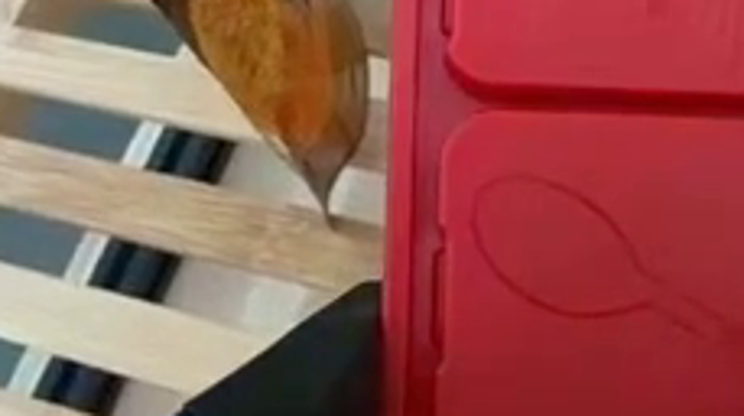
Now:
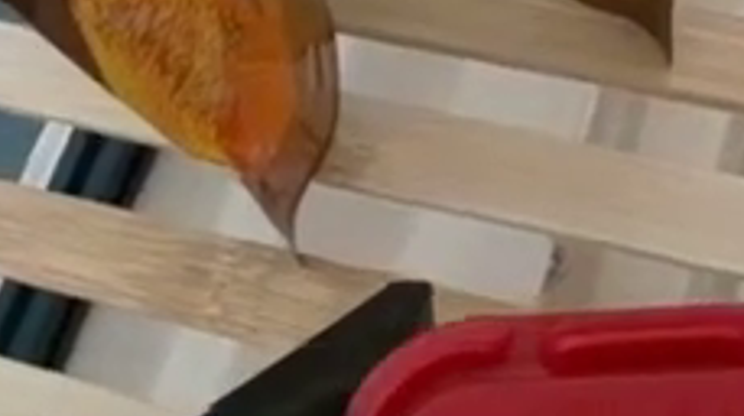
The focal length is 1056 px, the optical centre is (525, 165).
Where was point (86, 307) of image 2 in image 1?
[177, 259]
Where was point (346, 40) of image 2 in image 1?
[376, 61]
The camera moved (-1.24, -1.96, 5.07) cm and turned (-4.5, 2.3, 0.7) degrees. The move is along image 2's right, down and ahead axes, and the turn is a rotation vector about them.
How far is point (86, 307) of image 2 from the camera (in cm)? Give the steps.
Same point in image 1: (177, 259)
Lens distortion: small
Without the rotation = (177, 259) rotated by (4.5, -2.3, -0.7) degrees = (132, 181)
Parallax in y = 181 - 307 = -126 px
Pixels from centre = 181 - 165 = 16 px
Depth = (focal length * move down - pixels from centre * move ahead) / parallax = (1056 * (-1.96) - 16 * 5.07) / (-126) = (-2069.76 - 81.12) / (-126) = -2150.88 / (-126) = 17.1 cm
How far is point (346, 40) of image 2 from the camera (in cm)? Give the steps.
Same point in image 1: (376, 61)
Lens distortion: small
Without the rotation = (376, 61) rotated by (4.5, -2.3, -0.7) degrees = (329, -22)
Parallax in y = -22 - 40 = -62 px
Pixels from centre = -22 - 165 = -187 px
Depth = (focal length * move down - pixels from centre * move ahead) / parallax = (1056 * (-1.96) - (-187) * 5.07) / (-62) = (-2069.76 - (-948.09)) / (-62) = -1121.67 / (-62) = 18.1 cm
